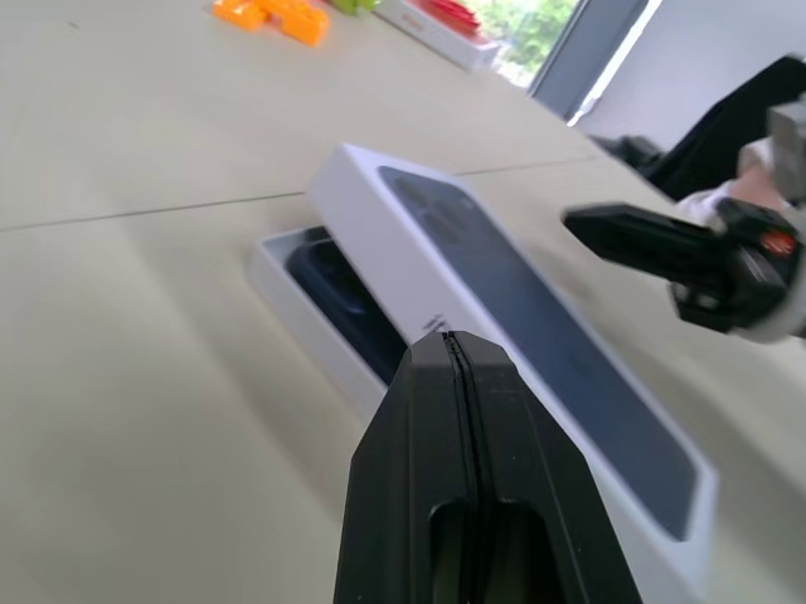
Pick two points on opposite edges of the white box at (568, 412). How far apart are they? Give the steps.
Physical size ≈ 16.5 cm
Edges: (335, 151), (707, 568)
Apparent size = √((707 - 335)² + (568 - 151)²) = 559 px
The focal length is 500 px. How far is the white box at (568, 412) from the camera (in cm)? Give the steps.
Depth = focal length × physical size / apparent size = 500 × 16.5 / 559 = 14.8 cm
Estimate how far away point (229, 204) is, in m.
0.222
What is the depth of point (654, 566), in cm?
12.5
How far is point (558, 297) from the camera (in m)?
0.210
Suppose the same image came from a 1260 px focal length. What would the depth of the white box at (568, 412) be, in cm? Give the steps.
Depth = focal length × physical size / apparent size = 1260 × 16.5 / 559 = 37.2 cm
